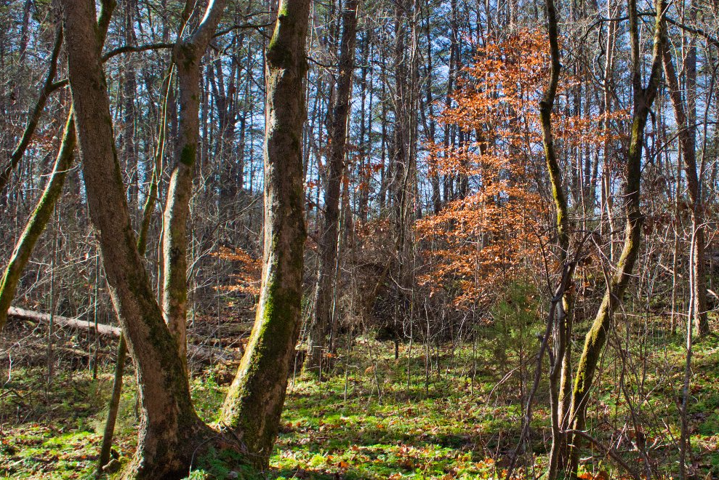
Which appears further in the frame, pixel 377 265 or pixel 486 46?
pixel 377 265

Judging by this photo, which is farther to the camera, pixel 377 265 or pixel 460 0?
pixel 460 0

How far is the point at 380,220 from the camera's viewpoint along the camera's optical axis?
16546 mm

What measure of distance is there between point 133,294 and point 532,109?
315 inches

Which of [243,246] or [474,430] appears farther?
[243,246]

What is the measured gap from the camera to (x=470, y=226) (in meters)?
11.9

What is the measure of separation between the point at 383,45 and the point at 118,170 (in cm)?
1817

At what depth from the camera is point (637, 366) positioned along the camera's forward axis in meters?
5.18

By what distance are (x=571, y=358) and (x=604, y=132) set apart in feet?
23.0

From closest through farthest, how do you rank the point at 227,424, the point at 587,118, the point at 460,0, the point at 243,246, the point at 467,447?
the point at 227,424 → the point at 467,447 → the point at 587,118 → the point at 243,246 → the point at 460,0

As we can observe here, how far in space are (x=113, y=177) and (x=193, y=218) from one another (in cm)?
947

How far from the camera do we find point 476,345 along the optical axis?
987cm

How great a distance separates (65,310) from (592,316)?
1077 cm

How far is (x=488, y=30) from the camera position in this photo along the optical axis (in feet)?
50.4

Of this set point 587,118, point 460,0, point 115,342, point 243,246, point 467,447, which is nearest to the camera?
point 467,447

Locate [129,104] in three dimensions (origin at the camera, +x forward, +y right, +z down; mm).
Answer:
(19501, -6106, -3737)

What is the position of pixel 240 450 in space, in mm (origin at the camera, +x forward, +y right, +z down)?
(5427, -864, 1602)

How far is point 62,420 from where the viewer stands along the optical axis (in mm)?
9427

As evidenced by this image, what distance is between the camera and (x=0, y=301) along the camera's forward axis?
20.2 ft

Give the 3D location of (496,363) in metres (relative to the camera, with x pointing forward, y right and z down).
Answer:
(8.29, 1.74, 1.54)

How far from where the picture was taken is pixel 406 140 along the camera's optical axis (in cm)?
1650

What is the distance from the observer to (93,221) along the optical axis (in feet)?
16.8

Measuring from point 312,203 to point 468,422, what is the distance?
8.06 m
